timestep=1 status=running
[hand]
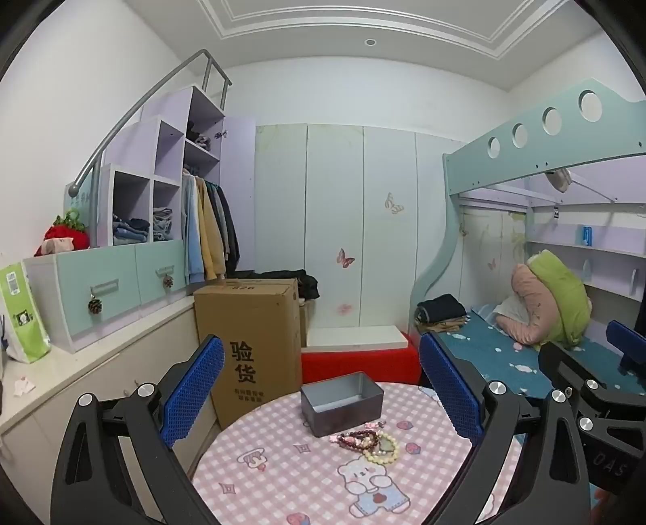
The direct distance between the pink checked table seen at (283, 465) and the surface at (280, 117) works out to 195cm.
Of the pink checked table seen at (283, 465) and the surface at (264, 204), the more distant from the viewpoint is the surface at (264, 204).
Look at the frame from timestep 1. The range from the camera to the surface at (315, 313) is 177cm.
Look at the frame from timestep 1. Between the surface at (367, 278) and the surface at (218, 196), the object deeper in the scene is the surface at (367, 278).
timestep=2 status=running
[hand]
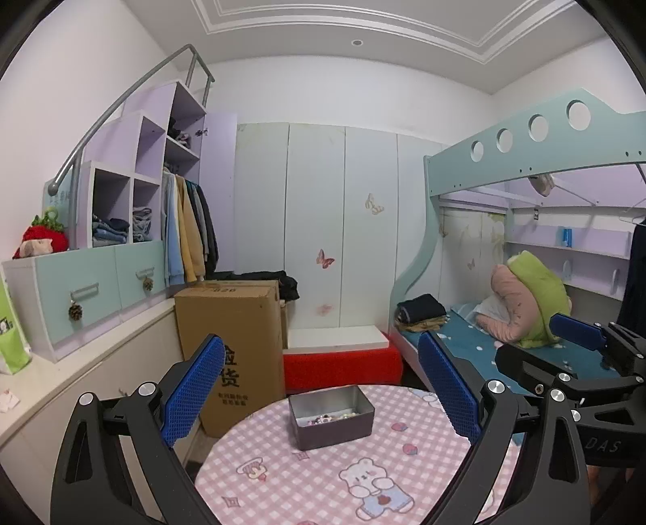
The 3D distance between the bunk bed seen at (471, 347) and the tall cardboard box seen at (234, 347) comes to 131cm.
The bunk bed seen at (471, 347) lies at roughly 124cm from the camera.
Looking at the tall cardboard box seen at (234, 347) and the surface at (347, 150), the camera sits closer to the tall cardboard box seen at (234, 347).
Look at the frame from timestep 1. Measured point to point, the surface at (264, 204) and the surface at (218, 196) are 35cm apart.
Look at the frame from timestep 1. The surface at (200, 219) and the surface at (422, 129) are 169cm apart.
